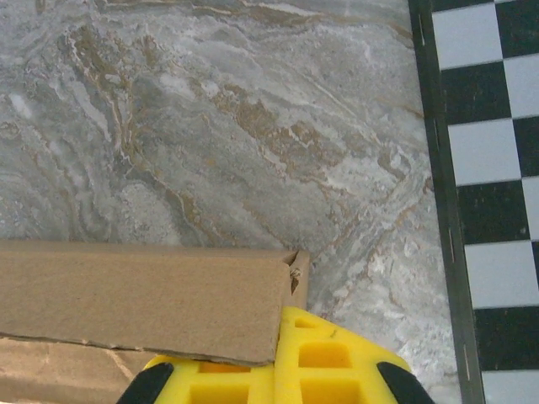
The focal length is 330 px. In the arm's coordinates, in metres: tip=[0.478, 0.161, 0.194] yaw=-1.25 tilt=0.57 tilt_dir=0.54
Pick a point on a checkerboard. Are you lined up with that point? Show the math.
Checkerboard: pixel (476, 45)
Where the gripper would land: (302, 271)
Error right in the image ≈ 0.123 m
Error up in the image ≈ 0.151 m
Image right, in the arm's axes = (cos(yaw), sin(yaw)) = (cos(-1.25), sin(-1.25)) = (0.315, -0.949)
Image up, in the arm's axes = (-sin(yaw), cos(yaw)) = (0.949, 0.315)
Move = error right · image right + error up · image up = 0.123 · (0.315, -0.949) + 0.151 · (0.949, 0.315) = (0.182, -0.069) m
Target = tip + move = (0.478, 0.161) + (0.182, -0.069) = (0.660, 0.092) m
Distance to move = √(0.182² + (-0.069)²) = 0.195 m
Lined up (within 0.02 m)? 0.195 ≥ 0.02, so no
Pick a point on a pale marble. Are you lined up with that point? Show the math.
Pale marble: pixel (203, 122)
Where the gripper would land: (302, 271)
Error right in the image ≈ -0.081 m
Error up in the image ≈ 0.127 m
Image right, in the arm's axes = (cos(yaw), sin(yaw)) = (cos(-1.25), sin(-1.25)) = (0.315, -0.949)
Image up, in the arm's axes = (-sin(yaw), cos(yaw)) = (0.949, 0.315)
Move = error right · image right + error up · image up = -0.081 · (0.315, -0.949) + 0.127 · (0.949, 0.315) = (0.095, 0.117) m
Target = tip + move = (0.478, 0.161) + (0.095, 0.117) = (0.573, 0.278) m
Distance to move = √(0.095² + 0.117²) = 0.151 m
Lined up (within 0.02 m)? 0.151 ≥ 0.02, so no
